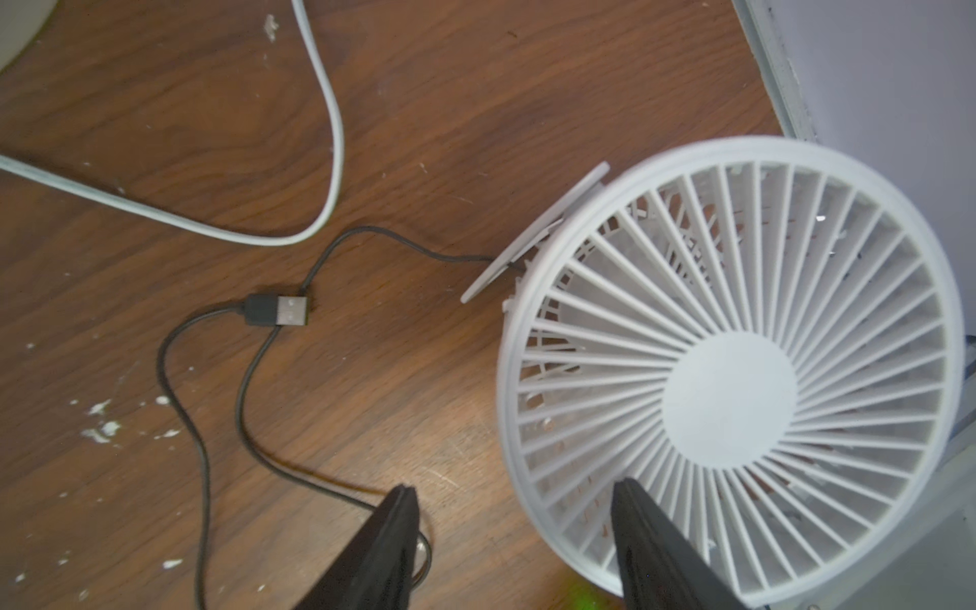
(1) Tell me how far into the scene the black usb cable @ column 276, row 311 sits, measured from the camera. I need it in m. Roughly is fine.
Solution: 0.16 m, roughly.
